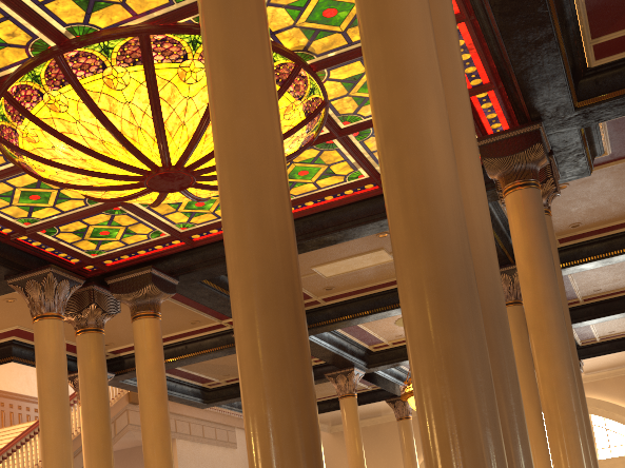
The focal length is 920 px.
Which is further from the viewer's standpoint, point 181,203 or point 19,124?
point 181,203

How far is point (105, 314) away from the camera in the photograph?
11575 mm

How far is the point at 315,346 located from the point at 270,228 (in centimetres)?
1168

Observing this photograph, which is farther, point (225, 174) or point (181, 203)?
point (181, 203)

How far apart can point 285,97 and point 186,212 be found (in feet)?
9.72

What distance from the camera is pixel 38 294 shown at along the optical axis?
35.2ft

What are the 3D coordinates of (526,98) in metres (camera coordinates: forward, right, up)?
(8.53, 1.91, 1.19)

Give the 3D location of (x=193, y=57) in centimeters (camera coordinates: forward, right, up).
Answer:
(734, -93, 133)

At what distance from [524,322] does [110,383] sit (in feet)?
25.0

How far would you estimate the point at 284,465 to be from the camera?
13.0 ft

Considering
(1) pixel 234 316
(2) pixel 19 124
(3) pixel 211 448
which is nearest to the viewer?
(1) pixel 234 316

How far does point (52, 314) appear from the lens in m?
10.7

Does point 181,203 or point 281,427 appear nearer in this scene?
point 281,427

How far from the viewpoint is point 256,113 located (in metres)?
4.60

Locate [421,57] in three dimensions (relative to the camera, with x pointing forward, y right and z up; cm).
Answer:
(436, 49, 79)

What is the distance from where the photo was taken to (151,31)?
7146mm

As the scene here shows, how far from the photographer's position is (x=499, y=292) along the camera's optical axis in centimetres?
480

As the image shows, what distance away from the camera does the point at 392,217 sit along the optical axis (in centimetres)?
418

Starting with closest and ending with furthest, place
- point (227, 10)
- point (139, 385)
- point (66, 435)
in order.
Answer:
point (227, 10) < point (66, 435) < point (139, 385)

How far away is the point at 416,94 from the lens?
428 cm

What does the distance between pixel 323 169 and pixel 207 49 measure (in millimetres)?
5216

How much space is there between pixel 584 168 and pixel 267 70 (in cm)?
631

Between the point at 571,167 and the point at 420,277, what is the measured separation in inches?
260
